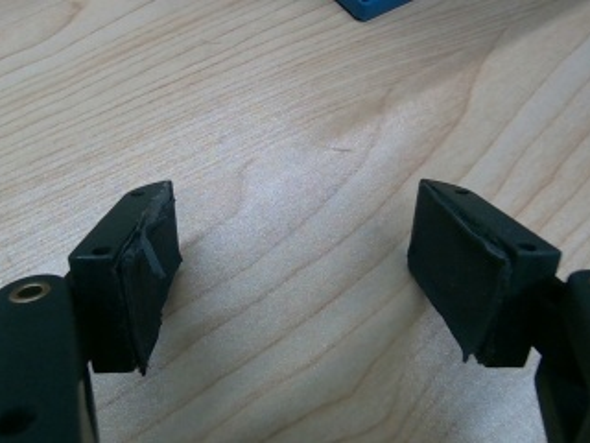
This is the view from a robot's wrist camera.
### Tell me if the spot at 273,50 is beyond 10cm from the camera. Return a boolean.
true

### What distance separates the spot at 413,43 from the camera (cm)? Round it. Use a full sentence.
Looking through the camera, the spot at 413,43 is about 15cm away.

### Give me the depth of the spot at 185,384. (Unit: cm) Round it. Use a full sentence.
From the viewpoint of this photo, the spot at 185,384 is 9cm away.

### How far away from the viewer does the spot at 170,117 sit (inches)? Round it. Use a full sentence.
Measured from the camera, the spot at 170,117 is 5in away.

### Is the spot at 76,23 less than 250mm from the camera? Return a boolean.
true

